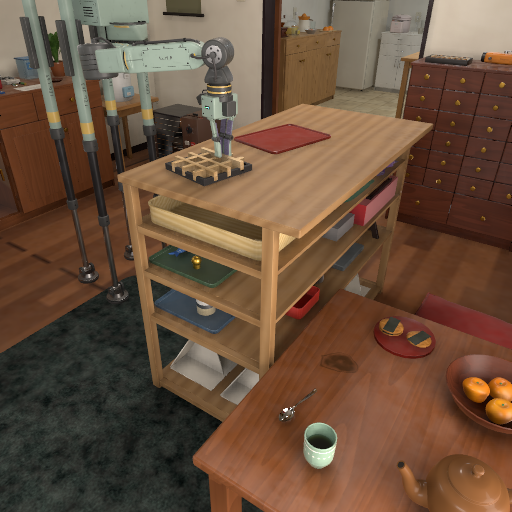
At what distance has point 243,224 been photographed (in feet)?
4.137

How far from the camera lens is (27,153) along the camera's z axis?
2558 millimetres

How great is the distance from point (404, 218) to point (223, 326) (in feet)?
5.743

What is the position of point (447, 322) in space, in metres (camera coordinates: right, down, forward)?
(0.781, 0.271, 1.821)

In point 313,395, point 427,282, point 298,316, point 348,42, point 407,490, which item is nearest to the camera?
point 407,490

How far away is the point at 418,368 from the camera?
1169 mm

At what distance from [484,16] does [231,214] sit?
6.977 ft

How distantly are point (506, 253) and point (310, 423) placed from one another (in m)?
1.928

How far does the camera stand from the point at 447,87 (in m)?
2.263

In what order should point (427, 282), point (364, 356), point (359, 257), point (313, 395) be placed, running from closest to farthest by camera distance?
point (313, 395), point (364, 356), point (359, 257), point (427, 282)

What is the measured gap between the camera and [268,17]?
2.995 meters

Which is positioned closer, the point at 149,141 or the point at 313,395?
the point at 313,395

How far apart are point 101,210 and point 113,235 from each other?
2.585ft

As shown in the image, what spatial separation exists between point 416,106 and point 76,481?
2.278 meters

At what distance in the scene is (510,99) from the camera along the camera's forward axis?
2.136 m

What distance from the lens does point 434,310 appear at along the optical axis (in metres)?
1.903

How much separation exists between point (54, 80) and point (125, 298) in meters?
1.564

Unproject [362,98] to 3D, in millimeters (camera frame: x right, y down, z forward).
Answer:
(1372, -2028, 5754)

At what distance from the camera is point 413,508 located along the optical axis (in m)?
0.855

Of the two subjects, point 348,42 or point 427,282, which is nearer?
point 427,282

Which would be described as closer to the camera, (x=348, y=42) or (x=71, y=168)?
(x=71, y=168)

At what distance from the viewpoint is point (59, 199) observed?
282.6 centimetres

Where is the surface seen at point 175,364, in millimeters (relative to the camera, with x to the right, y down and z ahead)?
(-296, 399, 1641)
